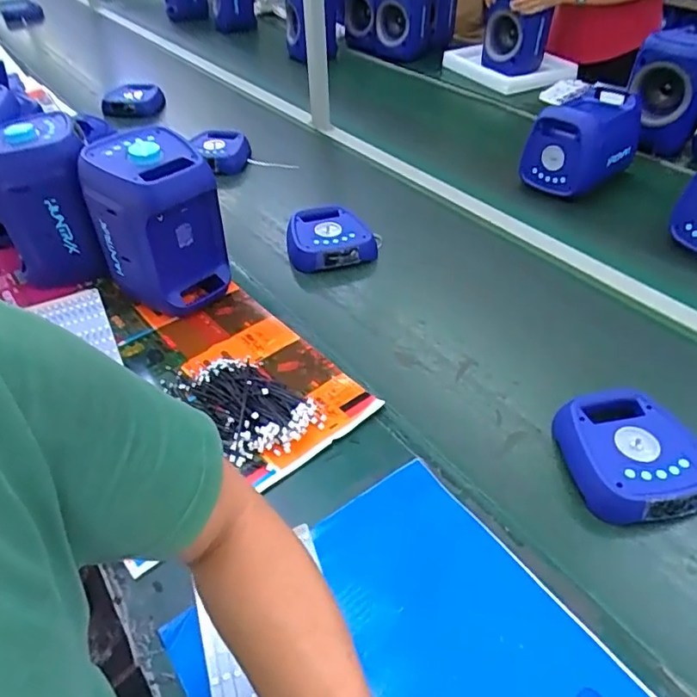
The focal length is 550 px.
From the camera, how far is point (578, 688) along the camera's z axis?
503 millimetres

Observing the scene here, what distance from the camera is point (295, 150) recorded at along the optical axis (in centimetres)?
132.4

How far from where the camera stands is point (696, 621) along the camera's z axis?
552 mm

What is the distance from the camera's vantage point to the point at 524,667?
20.33 inches

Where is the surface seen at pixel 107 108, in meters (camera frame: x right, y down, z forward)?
(-0.574, -0.570, 1.310)

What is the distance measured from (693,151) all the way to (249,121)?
1.023 m

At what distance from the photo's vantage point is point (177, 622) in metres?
0.545

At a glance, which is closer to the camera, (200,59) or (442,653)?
(442,653)

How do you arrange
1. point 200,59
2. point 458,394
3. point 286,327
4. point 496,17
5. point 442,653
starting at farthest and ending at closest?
1. point 200,59
2. point 496,17
3. point 286,327
4. point 458,394
5. point 442,653

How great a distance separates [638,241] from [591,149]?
0.651 ft

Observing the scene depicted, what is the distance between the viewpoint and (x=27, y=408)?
223mm

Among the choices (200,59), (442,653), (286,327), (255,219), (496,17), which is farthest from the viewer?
(200,59)

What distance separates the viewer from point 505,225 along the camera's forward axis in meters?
1.075

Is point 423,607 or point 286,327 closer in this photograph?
point 423,607

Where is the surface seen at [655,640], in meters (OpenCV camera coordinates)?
(0.297, 0.283, 0.533)

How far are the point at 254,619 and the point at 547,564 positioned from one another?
1.225 feet

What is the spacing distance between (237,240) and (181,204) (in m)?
0.299

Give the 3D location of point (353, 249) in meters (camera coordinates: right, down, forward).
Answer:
(0.008, -0.174, 0.976)

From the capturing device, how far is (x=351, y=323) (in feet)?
2.907

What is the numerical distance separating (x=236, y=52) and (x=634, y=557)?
155.7cm

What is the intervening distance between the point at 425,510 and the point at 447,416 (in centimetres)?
15.7

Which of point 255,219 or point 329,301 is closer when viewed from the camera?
point 329,301

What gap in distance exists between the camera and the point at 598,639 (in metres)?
0.537
